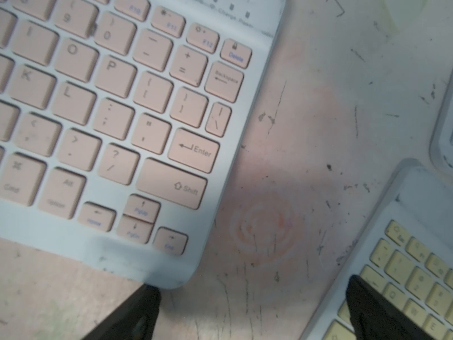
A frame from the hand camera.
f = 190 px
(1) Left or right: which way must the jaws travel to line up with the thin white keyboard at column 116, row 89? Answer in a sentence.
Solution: To reach the thin white keyboard at column 116, row 89, the hand has to go left.
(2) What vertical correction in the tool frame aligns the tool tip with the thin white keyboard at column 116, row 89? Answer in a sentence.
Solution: In the wrist camera image, the vertical offset of the thin white keyboard at column 116, row 89 from the gripper's pointing line is 0.082 m up.
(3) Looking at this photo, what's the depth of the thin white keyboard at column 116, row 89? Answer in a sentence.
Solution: The camera is separated from the thin white keyboard at column 116, row 89 by 0.086 m.
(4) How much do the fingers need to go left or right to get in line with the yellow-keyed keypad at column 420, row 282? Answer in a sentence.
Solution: The lateral shift required before the jaws line up with the yellow-keyed keypad at column 420, row 282 is 0.104 m to the right.
